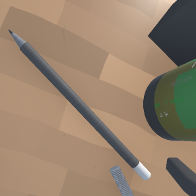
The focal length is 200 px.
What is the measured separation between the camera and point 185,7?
0.14 m

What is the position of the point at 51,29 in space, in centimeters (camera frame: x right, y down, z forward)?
(-3.6, -5.1, 15.3)

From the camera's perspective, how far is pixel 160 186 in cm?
16.1

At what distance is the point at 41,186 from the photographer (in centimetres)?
12.9

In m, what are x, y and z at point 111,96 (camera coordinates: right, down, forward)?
(0.010, -0.001, 0.160)

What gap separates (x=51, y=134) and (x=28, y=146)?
0.68 inches

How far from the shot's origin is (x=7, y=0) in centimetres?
14.5

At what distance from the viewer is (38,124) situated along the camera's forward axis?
136mm

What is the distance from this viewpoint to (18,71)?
5.45 inches

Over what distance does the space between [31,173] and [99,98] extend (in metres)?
0.07

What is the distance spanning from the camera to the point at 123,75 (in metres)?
0.17

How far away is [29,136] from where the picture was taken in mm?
132
